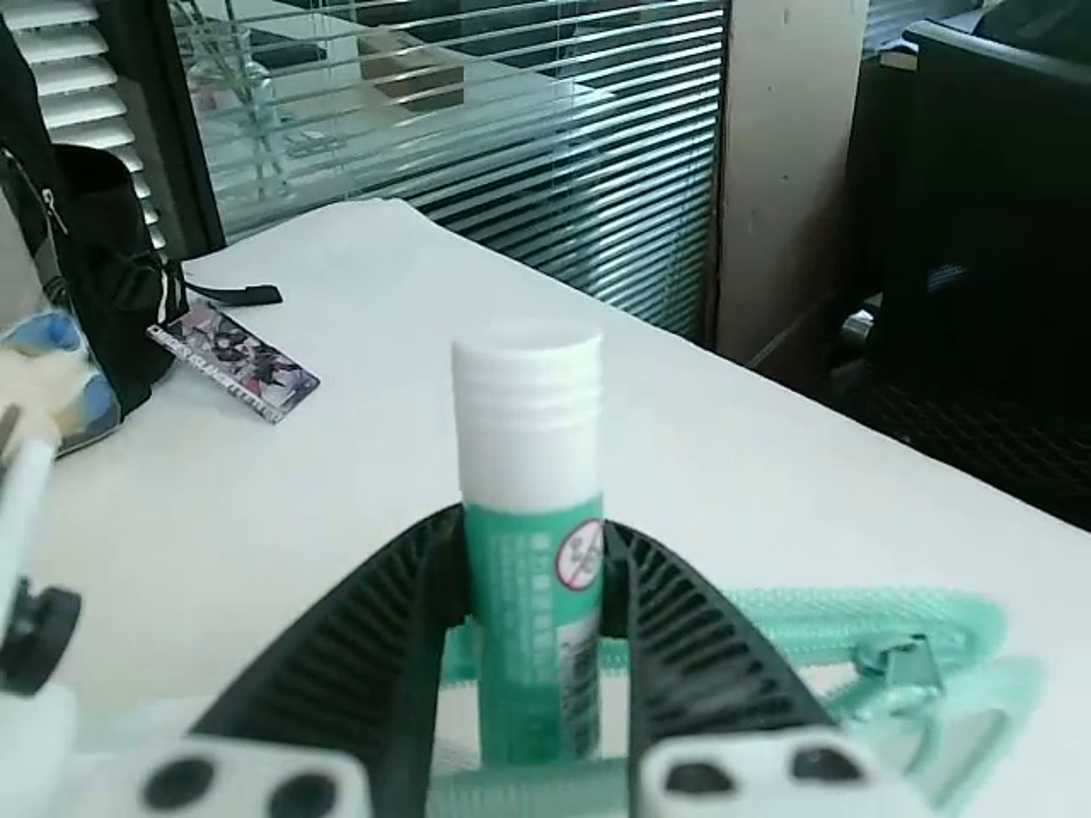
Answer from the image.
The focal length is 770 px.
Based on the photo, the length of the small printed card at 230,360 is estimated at 4.0 inches.
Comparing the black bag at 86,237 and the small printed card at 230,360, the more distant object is the small printed card.
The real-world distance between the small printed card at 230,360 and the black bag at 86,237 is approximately 4.4 inches.
